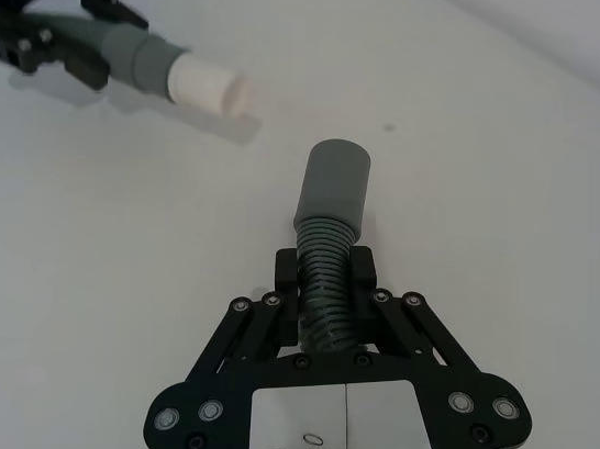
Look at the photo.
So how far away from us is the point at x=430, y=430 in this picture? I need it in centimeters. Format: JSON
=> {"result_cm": 9.9}
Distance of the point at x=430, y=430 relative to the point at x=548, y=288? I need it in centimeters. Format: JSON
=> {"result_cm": 12.9}
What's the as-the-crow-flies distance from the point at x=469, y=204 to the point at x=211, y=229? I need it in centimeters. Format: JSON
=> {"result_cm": 13.4}
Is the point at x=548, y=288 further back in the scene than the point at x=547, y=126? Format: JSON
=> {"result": false}
